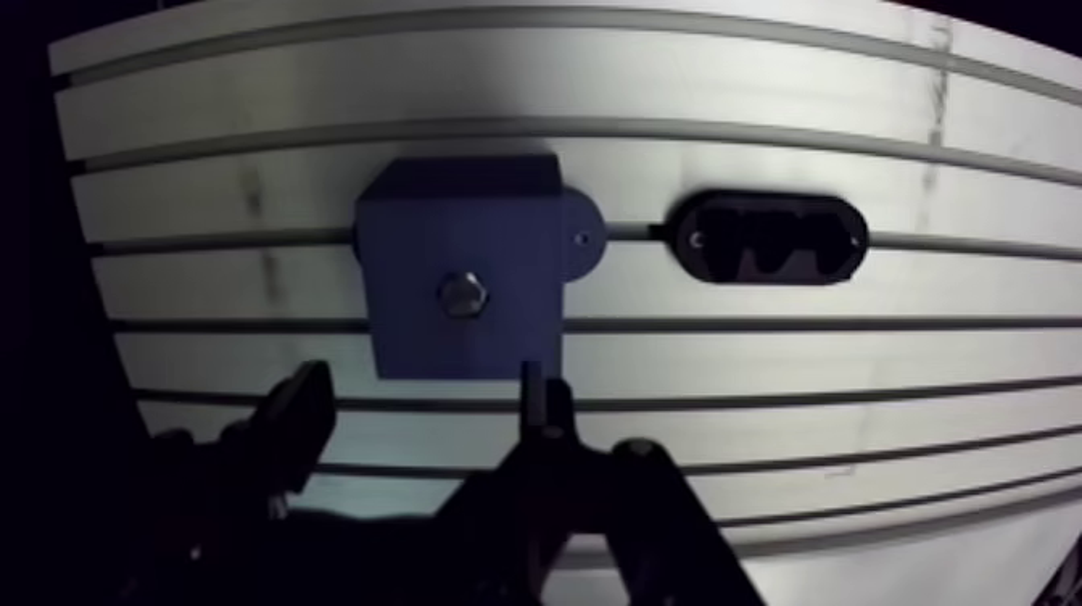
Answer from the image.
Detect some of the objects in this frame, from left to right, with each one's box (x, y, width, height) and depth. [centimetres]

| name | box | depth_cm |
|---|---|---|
| metal hex bolt | [438, 272, 51, 47] | 22.5 |
| black oval plastic holder | [662, 190, 207, 95] | 26.8 |

